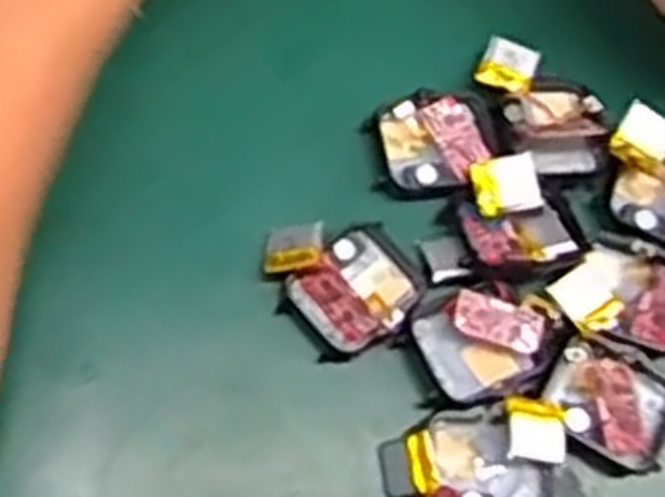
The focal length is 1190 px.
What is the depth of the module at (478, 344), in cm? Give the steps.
Endpoints: (409, 334), (567, 334)
Real size ≈ 5.6 cm
Size in pixels = 567 − 409 = 158 px
Distance from the camera = focal length × real size ÷ size in pixels = 1190 × 5.6 ÷ 158 = 42.2 cm
